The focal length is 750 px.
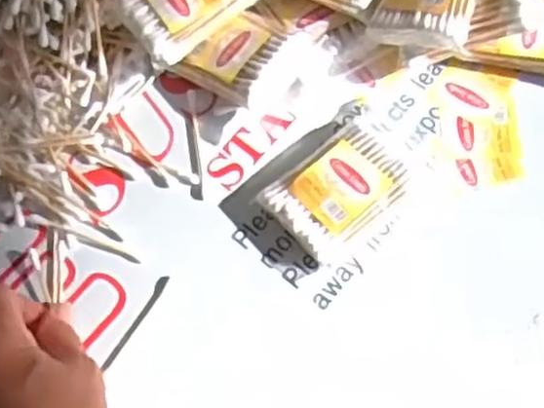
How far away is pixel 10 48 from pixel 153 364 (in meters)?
0.209

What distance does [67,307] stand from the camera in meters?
0.411

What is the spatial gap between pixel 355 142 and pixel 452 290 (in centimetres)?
9.6

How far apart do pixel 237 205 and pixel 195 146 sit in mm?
46

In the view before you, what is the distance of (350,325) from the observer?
39.6 cm

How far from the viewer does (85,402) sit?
13.43 inches

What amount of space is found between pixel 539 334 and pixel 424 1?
0.189 meters

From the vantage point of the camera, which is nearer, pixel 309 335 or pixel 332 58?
pixel 309 335

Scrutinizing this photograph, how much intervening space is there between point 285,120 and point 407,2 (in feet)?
0.319

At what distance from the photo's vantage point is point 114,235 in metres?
0.426

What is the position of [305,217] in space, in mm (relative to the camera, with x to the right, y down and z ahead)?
(18, 7, 400)

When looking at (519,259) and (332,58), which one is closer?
(519,259)

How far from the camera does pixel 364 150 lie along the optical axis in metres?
0.413

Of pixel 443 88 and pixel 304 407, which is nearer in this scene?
pixel 304 407

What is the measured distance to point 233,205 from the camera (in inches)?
16.84

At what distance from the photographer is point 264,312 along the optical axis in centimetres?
40.4

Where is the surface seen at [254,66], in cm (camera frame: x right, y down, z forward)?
(-1.0, -7.9, 42.8)

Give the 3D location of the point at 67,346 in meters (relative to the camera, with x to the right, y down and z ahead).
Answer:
(-0.098, 0.068, 0.368)

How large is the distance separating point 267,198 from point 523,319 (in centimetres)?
14.8

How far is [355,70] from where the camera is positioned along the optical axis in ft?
1.470

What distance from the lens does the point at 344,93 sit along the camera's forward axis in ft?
1.458
